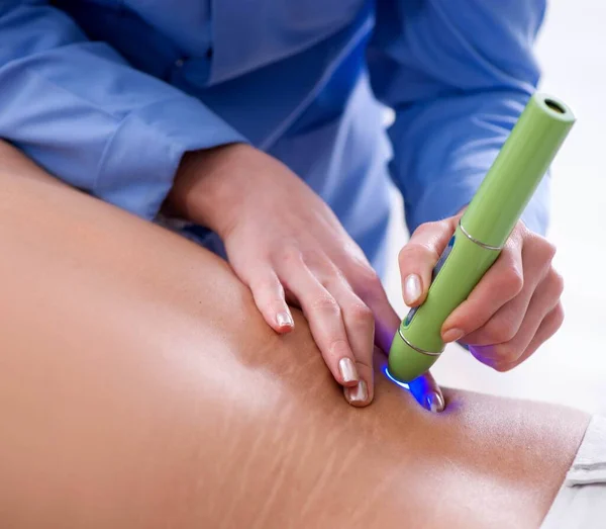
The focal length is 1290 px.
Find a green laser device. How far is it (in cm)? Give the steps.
Position in the image: (482, 231)
Edges: (397, 378), (557, 99)
Span in pixels = √((557 − 397)² + (378 − 99)²) = 322 px
Physical span ≈ 18.5 cm
Depth = focal length × physical span ÷ span in pixels = 1290 × 18.5 ÷ 322 = 74.1 cm
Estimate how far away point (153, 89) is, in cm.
94.5
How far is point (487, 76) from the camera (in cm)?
103.7
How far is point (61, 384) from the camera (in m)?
0.734
